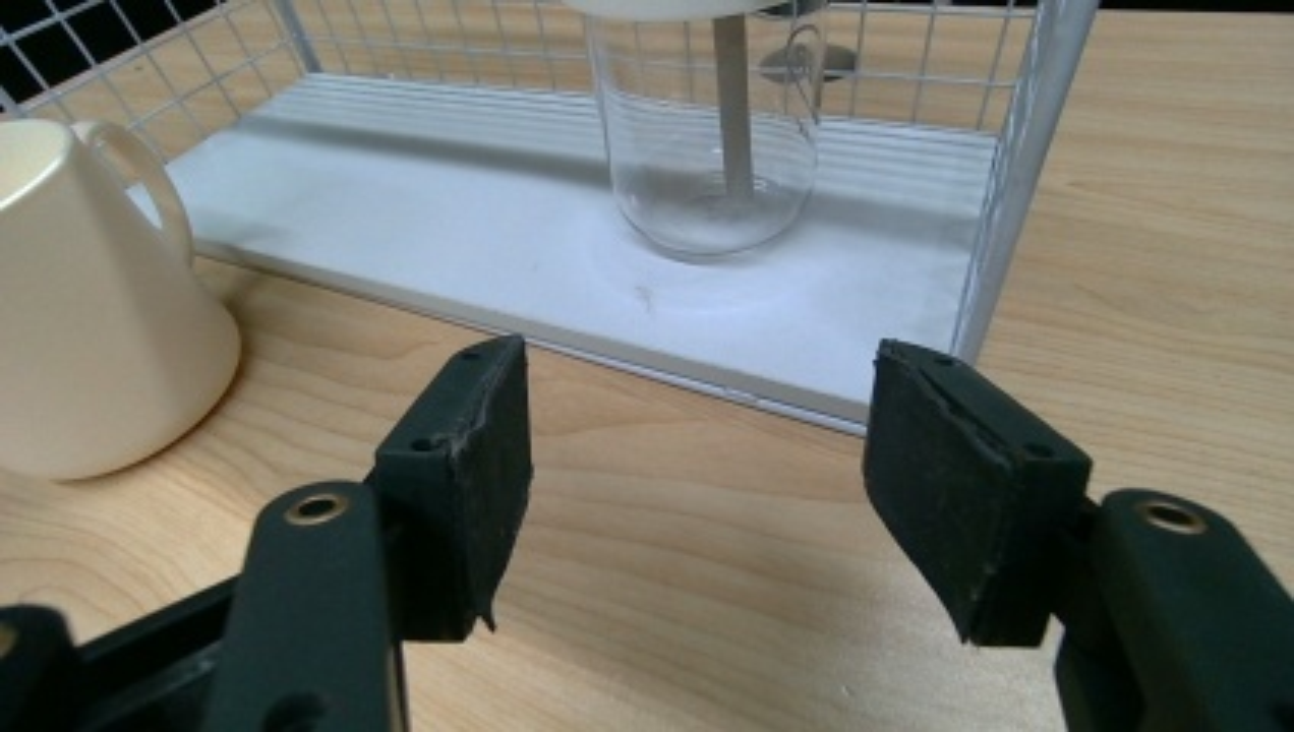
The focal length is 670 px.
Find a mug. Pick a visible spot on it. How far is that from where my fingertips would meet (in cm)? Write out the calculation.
Where the fingertips would meet: pixel (698, 404), depth ≈ 11.2 cm
Mug: pixel (120, 337), depth ≈ 20.4 cm
Forward = object depth - fingertip depth = 20.4 - 11.2 = 9.2 cm
Right of the fingertips ≈ -17.2 cm
Down from the fingertips ≈ -1.5 cm
Distance = √(forward² + right² + down²) = √(9.2² + (-17.2)² + (-1.5)²) = 19.6 cm
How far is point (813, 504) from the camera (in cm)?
18.2
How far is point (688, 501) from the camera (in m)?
0.19
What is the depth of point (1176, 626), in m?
0.05
